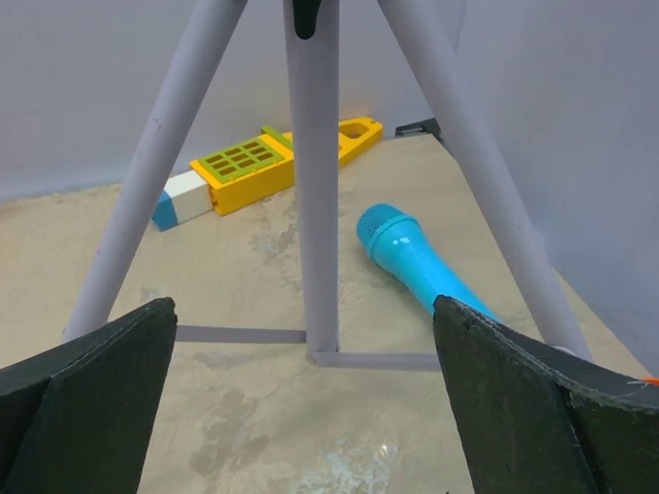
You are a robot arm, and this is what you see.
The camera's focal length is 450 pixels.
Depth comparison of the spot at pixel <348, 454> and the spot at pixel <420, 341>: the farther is the spot at pixel <420, 341>.
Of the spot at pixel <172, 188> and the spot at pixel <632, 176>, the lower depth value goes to the spot at pixel <632, 176>.
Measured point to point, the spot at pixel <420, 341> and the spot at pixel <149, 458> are 19.6 cm apart.
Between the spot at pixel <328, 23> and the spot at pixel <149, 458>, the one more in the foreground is the spot at pixel <328, 23>.
